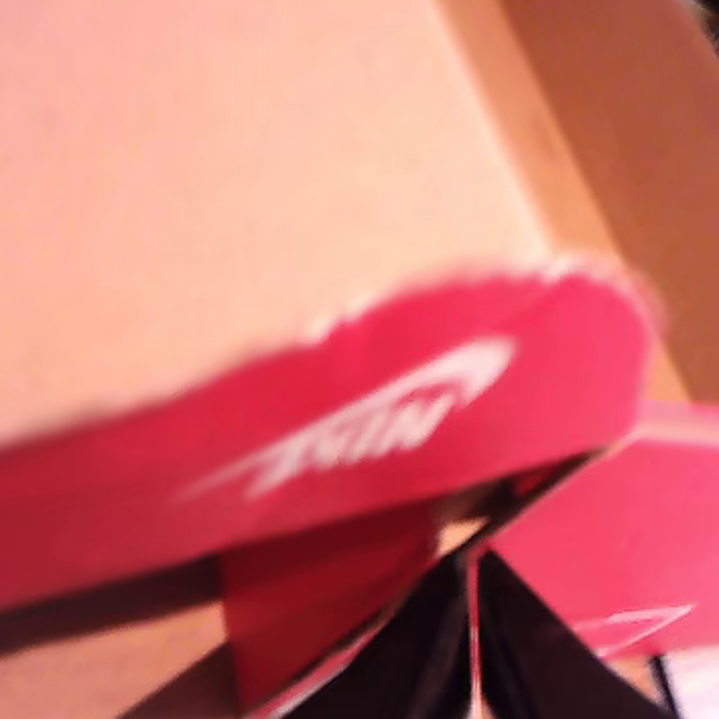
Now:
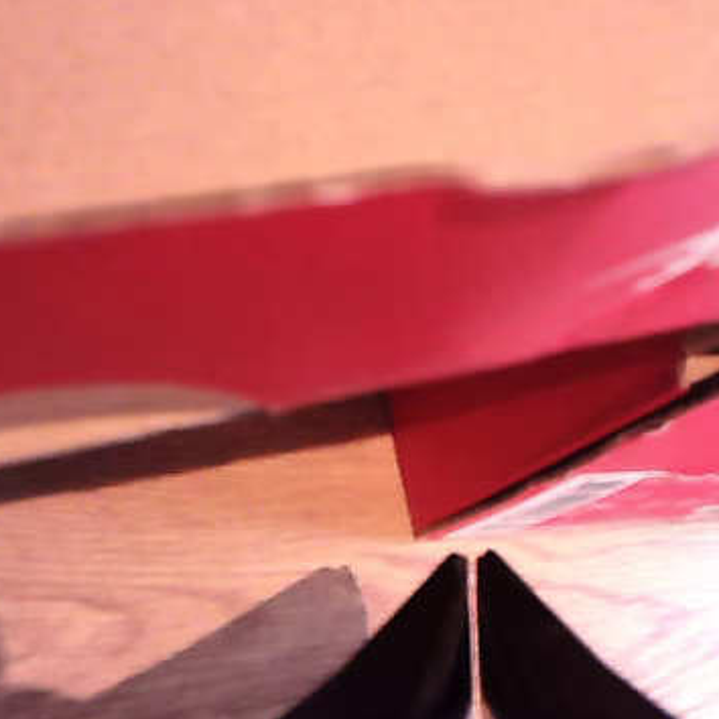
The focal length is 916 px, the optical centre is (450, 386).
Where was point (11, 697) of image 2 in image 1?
out of view
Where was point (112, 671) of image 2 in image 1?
out of view
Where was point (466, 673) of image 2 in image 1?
on the gripper
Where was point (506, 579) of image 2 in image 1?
on the gripper
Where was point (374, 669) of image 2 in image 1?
on the gripper
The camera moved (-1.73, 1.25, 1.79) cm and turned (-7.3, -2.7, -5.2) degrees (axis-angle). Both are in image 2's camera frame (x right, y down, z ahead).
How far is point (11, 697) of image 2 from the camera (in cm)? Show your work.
Match in image 1: out of view, so can't triangulate
Estimated depth ≈ 13.1 cm
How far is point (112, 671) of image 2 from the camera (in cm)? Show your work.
Match in image 1: out of view, so can't triangulate
Estimated depth ≈ 14.1 cm
